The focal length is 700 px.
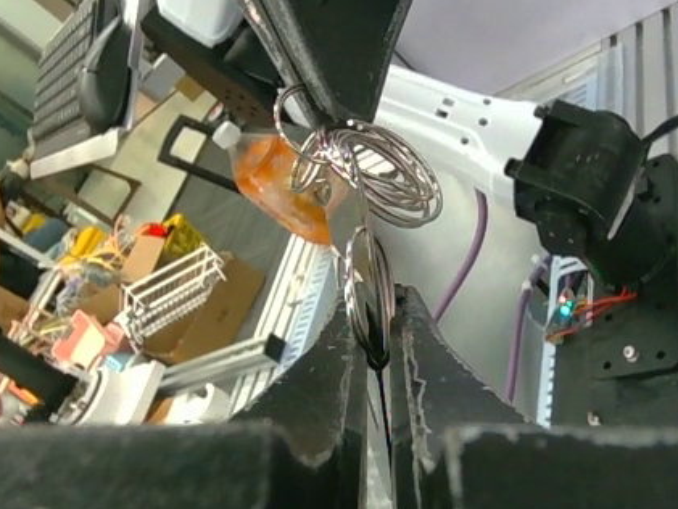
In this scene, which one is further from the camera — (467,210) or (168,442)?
(467,210)

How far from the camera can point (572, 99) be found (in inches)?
27.62

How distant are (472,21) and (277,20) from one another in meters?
0.632

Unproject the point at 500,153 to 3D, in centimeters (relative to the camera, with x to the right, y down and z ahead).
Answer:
(10.8, -6.7, 45.6)

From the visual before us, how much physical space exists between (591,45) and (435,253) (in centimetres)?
28.8

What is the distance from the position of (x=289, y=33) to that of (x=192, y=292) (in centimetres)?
276.6

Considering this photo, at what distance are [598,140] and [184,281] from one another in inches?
102.87

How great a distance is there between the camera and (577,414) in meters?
0.490

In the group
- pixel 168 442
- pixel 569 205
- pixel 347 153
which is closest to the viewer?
pixel 168 442

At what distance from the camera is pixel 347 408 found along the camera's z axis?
0.276 ft

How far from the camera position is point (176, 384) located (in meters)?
0.974

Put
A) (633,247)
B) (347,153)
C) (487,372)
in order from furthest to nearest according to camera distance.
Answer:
(487,372), (633,247), (347,153)

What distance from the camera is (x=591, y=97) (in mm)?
685

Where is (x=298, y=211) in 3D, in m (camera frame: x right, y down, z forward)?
(-0.048, -0.053, 0.861)

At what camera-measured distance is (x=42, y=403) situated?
0.992 m

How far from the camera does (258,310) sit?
2.866 metres

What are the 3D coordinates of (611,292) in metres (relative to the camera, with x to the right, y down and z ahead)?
(0.206, 0.029, 0.514)

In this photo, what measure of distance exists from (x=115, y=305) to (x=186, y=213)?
135.8 cm

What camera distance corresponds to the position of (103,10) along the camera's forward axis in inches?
26.12

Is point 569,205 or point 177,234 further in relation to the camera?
point 177,234

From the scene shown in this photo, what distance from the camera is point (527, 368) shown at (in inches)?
21.78

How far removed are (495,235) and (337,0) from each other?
516 millimetres

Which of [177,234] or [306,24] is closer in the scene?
[306,24]
